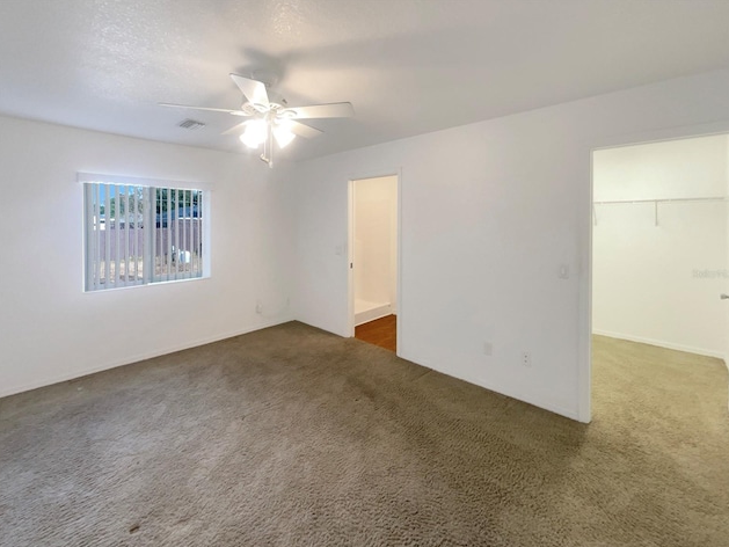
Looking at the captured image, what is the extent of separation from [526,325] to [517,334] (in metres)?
0.12

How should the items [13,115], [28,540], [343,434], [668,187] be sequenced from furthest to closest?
[668,187]
[13,115]
[343,434]
[28,540]

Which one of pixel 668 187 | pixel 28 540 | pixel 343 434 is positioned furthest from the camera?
pixel 668 187

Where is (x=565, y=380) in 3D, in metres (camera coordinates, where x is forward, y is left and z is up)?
(2.59, -1.60, -0.86)

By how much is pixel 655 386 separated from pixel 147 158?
5646 millimetres

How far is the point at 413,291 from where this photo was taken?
11.8 feet

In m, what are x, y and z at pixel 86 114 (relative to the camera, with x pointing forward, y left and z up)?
(2.77, 2.36, 1.36)

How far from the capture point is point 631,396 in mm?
2863

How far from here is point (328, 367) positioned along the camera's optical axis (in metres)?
3.49

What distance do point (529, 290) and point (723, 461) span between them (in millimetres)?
1535

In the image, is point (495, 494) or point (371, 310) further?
point (371, 310)

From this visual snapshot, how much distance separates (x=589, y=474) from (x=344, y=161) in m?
3.85

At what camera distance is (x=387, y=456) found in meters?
2.13

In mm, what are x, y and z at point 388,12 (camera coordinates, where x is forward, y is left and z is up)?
(1464, -110, 1175)

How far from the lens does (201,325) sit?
13.8ft

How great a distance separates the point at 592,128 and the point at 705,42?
73cm

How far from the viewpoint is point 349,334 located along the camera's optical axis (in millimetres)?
4454

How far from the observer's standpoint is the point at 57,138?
3.07 meters

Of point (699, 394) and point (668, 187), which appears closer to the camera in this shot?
point (699, 394)

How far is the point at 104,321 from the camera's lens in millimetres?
3462

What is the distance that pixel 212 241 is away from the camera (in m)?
4.22

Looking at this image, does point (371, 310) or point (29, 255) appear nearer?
point (29, 255)

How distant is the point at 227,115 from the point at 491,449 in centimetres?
334
